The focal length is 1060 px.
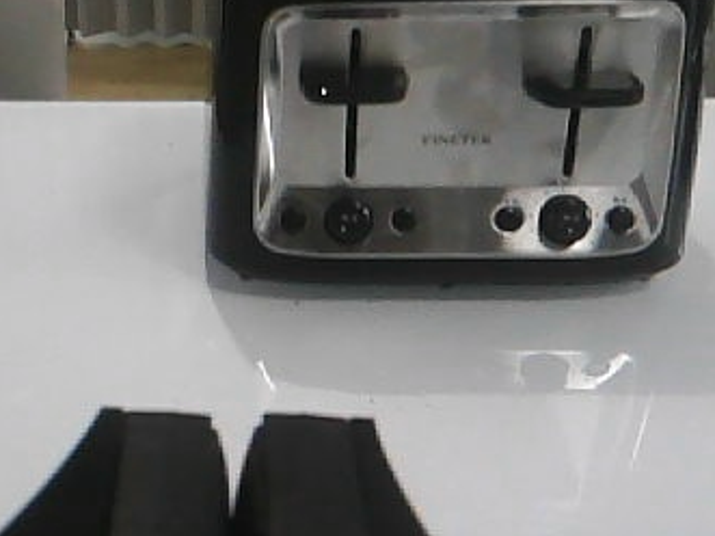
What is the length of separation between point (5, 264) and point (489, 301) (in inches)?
10.88

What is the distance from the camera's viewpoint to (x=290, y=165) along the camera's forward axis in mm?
560

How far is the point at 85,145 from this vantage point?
2.593ft

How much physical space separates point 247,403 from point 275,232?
11.5 cm

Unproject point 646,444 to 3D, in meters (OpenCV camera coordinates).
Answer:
(0.122, 0.075, 0.475)

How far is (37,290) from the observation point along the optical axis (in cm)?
57.8

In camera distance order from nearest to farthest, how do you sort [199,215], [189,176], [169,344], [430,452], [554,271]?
1. [430,452]
2. [169,344]
3. [554,271]
4. [199,215]
5. [189,176]

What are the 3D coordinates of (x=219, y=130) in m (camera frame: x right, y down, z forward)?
(-0.073, -0.073, 0.559)

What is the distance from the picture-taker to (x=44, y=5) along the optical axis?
153.2cm

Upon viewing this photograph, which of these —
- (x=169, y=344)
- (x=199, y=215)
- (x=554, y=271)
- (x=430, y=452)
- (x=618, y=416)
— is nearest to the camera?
(x=430, y=452)

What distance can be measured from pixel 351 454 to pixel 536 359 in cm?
43.9

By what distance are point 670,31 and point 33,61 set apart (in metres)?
1.223

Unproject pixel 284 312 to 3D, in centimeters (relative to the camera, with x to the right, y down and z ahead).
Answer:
(-3.9, 2.4, 56.8)

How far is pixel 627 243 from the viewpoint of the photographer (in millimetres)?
587

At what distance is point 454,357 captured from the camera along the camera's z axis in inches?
20.98

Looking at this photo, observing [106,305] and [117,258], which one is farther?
[117,258]

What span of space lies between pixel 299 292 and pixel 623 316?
0.171 m

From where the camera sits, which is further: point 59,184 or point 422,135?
point 59,184

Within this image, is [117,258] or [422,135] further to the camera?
[117,258]

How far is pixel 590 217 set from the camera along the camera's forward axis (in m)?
0.581

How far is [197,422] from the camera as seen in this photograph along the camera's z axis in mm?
111

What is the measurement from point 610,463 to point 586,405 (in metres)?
0.045

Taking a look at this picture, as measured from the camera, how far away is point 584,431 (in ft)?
1.582
